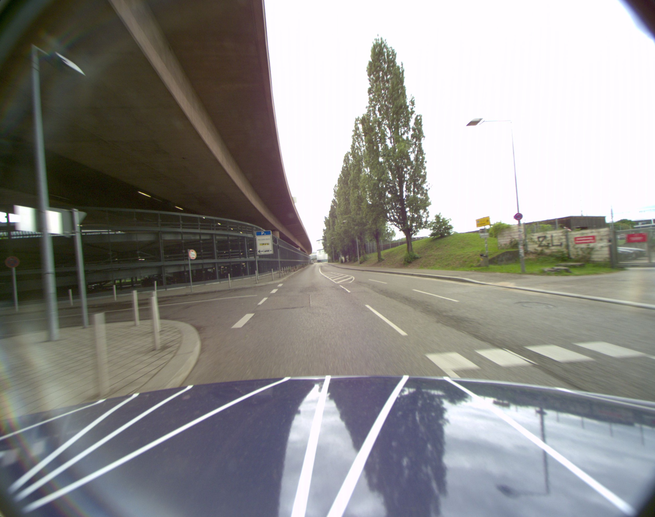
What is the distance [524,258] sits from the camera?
51.8ft

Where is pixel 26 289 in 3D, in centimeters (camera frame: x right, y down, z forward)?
(-1809, 168, 1375)

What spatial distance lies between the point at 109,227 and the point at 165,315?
11870 mm

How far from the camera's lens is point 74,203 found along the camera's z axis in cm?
2228

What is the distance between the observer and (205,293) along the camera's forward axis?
13.8m

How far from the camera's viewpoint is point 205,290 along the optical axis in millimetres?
15771

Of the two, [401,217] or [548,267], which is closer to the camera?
[548,267]

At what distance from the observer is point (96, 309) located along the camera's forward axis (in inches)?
464

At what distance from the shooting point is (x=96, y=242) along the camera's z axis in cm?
1529

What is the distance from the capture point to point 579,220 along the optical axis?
24.6 meters

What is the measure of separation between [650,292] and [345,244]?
5209cm

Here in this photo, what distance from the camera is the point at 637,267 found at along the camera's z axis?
1126 centimetres

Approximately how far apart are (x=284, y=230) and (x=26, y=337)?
4718cm

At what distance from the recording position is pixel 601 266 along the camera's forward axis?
12.1m

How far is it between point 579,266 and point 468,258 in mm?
7098

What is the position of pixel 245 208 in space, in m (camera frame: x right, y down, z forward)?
(-10.19, -6.51, 28.24)

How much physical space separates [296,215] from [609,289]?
44.1 m

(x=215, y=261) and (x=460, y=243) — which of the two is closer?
(x=215, y=261)

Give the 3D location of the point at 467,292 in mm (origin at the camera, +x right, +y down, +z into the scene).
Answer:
(5291, 1193, 8770)

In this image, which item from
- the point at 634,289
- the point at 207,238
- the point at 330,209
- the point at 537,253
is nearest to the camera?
the point at 634,289

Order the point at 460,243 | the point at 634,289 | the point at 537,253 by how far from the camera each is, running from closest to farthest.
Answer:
the point at 634,289 → the point at 537,253 → the point at 460,243

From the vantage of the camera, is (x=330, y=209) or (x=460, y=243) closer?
(x=460, y=243)

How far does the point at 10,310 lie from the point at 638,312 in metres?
26.4
